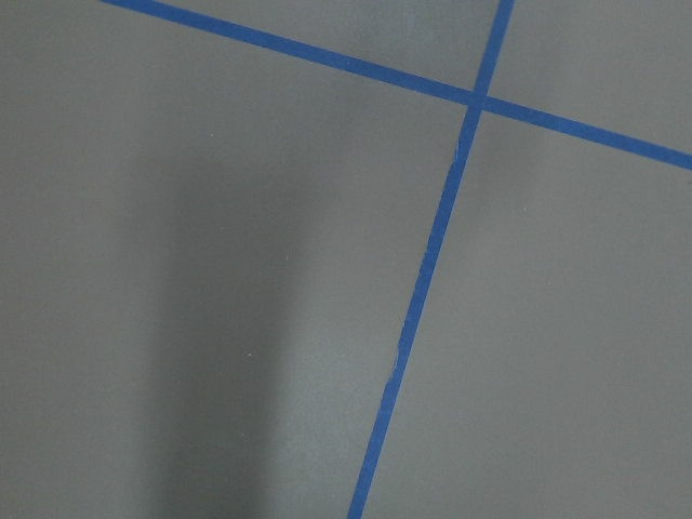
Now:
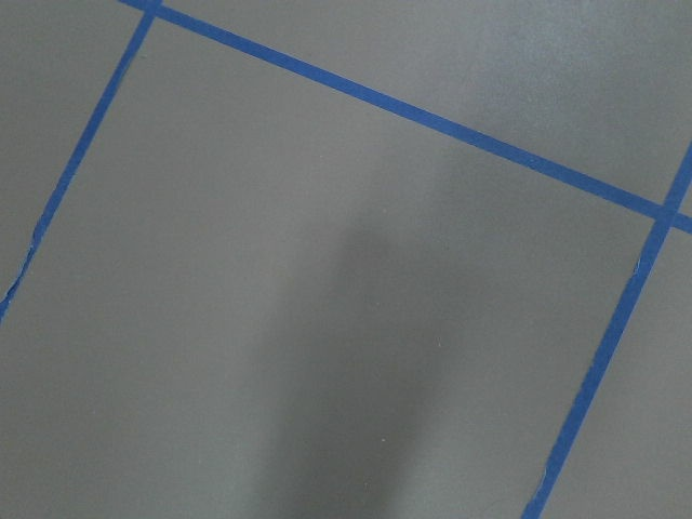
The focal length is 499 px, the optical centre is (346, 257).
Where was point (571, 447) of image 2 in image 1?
[417, 327]
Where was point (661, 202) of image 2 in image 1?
[471, 88]
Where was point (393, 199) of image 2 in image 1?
[217, 121]
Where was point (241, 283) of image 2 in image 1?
[79, 232]
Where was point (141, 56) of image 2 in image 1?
out of view
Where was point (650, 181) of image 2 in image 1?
[459, 68]
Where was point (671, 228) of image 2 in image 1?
[483, 112]
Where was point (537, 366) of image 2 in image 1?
[379, 261]
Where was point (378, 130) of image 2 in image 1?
[190, 50]
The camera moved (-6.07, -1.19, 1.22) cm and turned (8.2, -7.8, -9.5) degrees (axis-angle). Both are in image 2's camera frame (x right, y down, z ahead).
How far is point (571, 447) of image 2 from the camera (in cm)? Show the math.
Match in image 1: (417, 327)
Lens distortion: small
Corrected for the turn = (417, 327) rotated by (-8.2, 7.8, 9.5) degrees = (472, 422)
Disparity in x = 472 - 571 = -99 px
Pixels from centre = 472 - 346 = 126 px
Depth = (focal length × move right - pixels from centre × move ahead) / disparity = (499 × (-6.07) - 126 × 1.22) / (-99) = (-3028.93 - 153.72) / (-99) = -3182.65 / (-99) = 32.1 cm
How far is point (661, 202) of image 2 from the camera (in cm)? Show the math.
Match in image 1: (471, 88)
Lens distortion: small
Corrected for the turn = (471, 88) rotated by (-8.2, 7.8, 9.5) degrees = (561, 187)
Disparity in x = 561 - 661 = -100 px
Pixels from centre = 561 - 346 = 215 px
Depth = (focal length × move right - pixels from centre × move ahead) / disparity = (499 × (-6.07) - 215 × 1.22) / (-100) = (-3028.93 - 262.3) / (-100) = -3291.23 / (-100) = 32.9 cm
